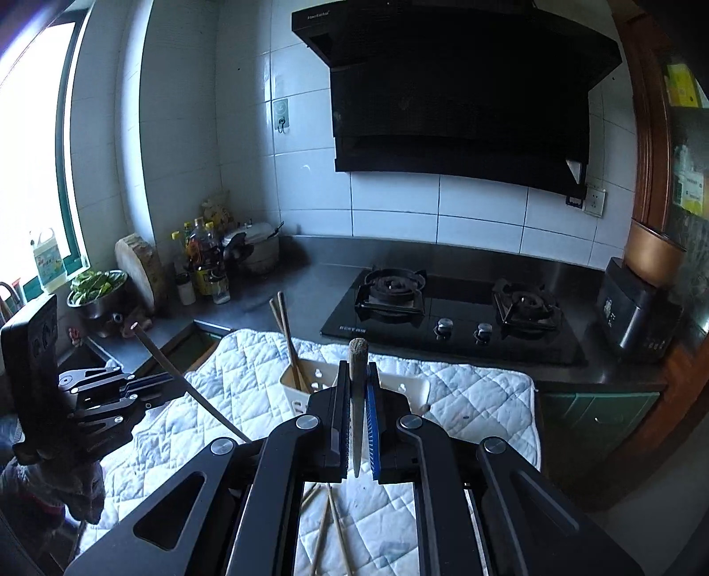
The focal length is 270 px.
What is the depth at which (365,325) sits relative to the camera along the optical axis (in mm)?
741

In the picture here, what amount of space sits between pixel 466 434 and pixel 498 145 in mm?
827

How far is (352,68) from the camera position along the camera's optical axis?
656 millimetres

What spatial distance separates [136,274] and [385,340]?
0.850 meters

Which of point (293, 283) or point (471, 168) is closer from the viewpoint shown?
point (471, 168)

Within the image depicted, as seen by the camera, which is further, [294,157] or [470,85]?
[294,157]

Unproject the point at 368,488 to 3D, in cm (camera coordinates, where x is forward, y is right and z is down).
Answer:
(33.5, 2.3, 27.5)

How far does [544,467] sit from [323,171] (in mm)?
1117

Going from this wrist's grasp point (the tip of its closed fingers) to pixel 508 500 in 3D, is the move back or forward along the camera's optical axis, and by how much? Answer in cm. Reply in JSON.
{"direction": "back", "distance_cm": 9.0}

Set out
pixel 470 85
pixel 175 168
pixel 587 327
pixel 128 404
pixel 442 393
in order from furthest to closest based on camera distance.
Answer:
pixel 175 168
pixel 587 327
pixel 470 85
pixel 442 393
pixel 128 404

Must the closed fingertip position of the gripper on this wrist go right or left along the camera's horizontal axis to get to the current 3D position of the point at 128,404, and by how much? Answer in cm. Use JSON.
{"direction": "left", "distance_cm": 16.6}

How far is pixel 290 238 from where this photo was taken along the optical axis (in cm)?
112.9

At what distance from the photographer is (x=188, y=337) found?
30.73 inches

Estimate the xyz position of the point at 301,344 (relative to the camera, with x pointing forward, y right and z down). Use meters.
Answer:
(0.645, -0.123, 0.104)

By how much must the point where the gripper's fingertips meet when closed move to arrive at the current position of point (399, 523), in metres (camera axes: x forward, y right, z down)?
(0.152, 0.063, 0.269)

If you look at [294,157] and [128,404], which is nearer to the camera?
[128,404]

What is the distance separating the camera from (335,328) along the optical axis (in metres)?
0.735

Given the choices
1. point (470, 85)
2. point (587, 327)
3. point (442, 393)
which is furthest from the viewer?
point (587, 327)

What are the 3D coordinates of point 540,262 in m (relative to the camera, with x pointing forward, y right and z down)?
(0.846, 0.707, -0.147)

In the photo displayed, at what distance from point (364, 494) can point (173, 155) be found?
125.7cm

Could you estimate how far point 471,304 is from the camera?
0.812 m

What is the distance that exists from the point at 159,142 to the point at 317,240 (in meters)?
0.808

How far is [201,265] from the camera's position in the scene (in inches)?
34.11

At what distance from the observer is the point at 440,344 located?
65.7cm

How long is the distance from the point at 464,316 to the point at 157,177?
1.207 m

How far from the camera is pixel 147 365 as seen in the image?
0.618m

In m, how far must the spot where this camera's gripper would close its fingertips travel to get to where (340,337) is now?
0.575
